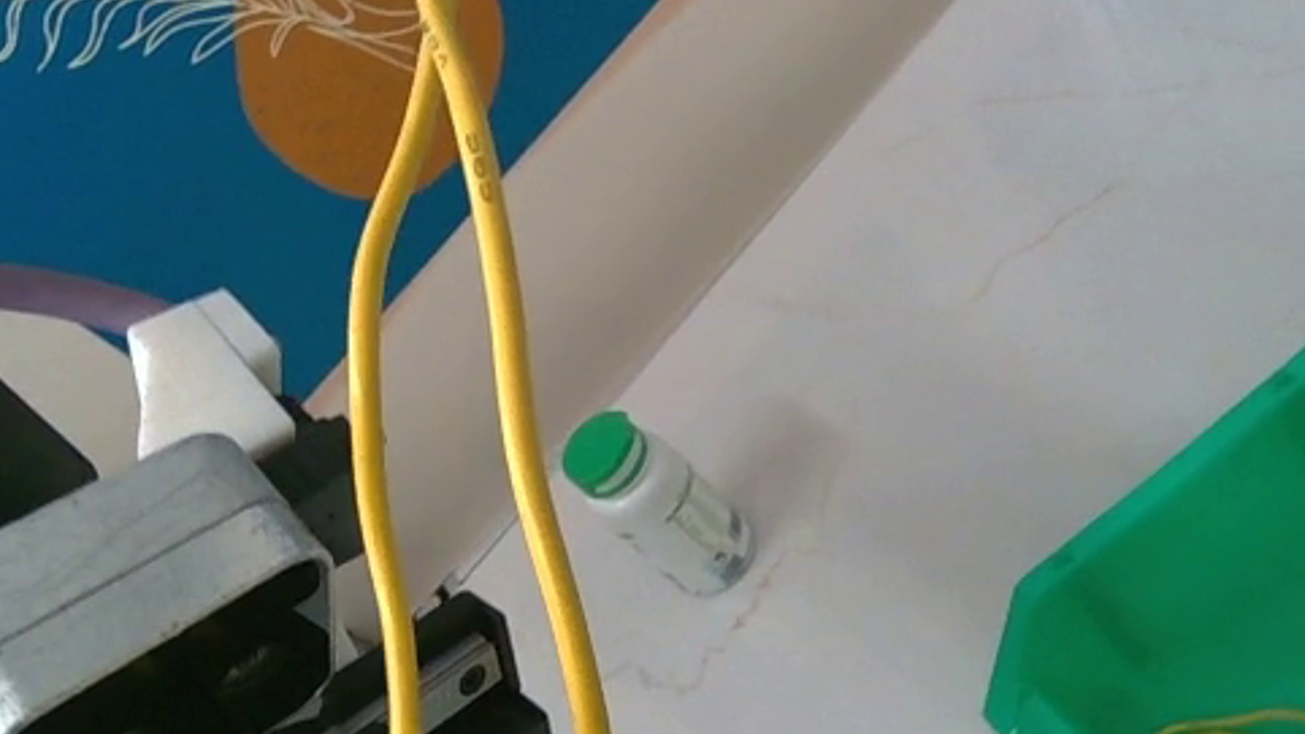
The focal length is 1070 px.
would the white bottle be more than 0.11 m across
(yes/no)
No
